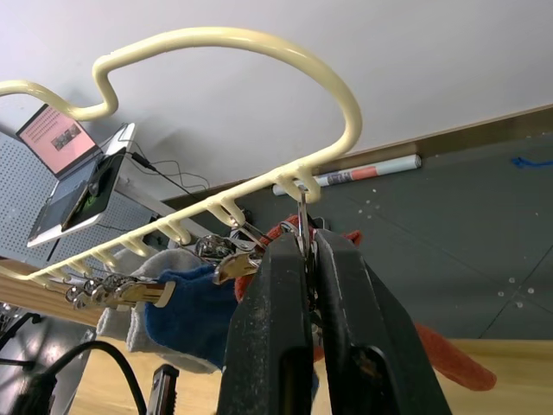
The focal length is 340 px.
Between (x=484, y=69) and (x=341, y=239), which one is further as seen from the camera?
(x=484, y=69)

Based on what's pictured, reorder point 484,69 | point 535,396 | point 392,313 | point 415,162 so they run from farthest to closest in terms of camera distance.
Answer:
1. point 415,162
2. point 484,69
3. point 535,396
4. point 392,313

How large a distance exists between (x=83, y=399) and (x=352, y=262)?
640 mm

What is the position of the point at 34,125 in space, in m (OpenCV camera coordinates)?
(-0.886, -0.291, 1.224)

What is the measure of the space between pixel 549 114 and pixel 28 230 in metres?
1.933

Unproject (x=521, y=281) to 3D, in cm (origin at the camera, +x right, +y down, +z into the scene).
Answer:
(62.3, 19.4, 84.1)

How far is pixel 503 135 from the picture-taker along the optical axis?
1004 mm

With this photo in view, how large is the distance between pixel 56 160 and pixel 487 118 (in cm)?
151.2

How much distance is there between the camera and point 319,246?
9.1 centimetres

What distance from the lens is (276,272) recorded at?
0.242 feet

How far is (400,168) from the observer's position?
1175mm

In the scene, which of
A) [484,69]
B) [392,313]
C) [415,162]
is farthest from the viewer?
[415,162]

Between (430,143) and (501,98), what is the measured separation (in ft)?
0.789

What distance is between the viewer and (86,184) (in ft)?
3.642

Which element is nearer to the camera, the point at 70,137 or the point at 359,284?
the point at 359,284

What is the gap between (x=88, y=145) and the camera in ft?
3.931

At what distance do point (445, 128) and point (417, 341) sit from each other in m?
1.109

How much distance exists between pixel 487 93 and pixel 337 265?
103.1cm

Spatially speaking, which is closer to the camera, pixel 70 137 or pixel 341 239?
pixel 341 239

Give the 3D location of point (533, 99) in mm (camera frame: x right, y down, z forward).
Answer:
(686, -279, 882)

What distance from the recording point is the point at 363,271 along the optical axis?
0.243ft

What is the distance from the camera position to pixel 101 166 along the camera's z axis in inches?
44.89

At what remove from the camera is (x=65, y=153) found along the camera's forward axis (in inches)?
49.92
